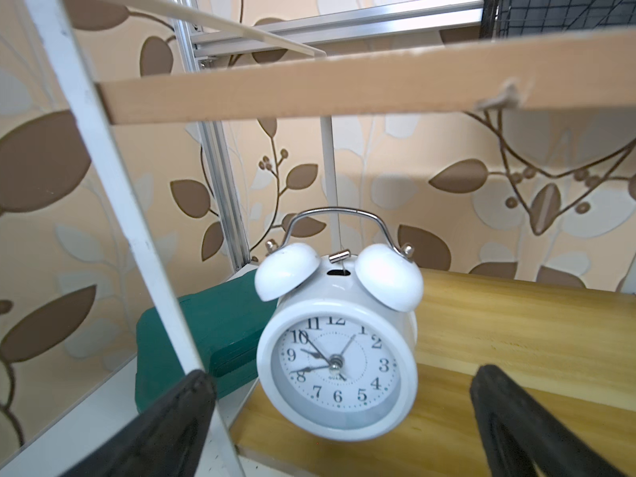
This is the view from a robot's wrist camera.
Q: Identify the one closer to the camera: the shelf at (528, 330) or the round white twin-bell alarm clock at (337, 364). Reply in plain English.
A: Weighing the shelf at (528, 330) against the round white twin-bell alarm clock at (337, 364) for camera distance, the nearer is the round white twin-bell alarm clock.
